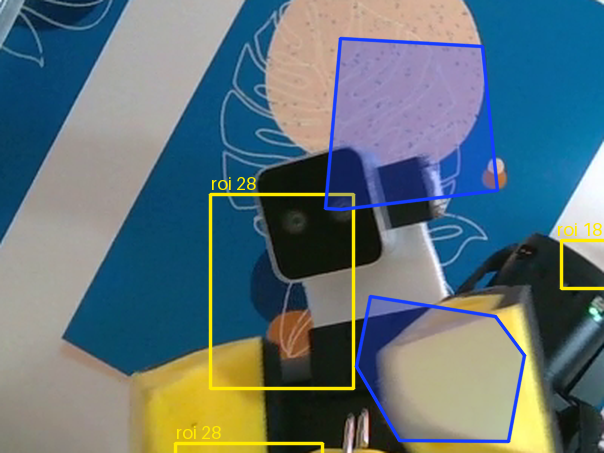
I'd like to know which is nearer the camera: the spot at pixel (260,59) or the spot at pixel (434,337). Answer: The spot at pixel (434,337) is the nearer one.
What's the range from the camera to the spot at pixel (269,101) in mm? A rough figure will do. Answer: It's about 660 mm away.
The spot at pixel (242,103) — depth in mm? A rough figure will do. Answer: Looks like 662 mm.
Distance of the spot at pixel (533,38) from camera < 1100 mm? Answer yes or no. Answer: yes
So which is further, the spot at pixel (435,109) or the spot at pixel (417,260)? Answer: Farther: the spot at pixel (435,109)
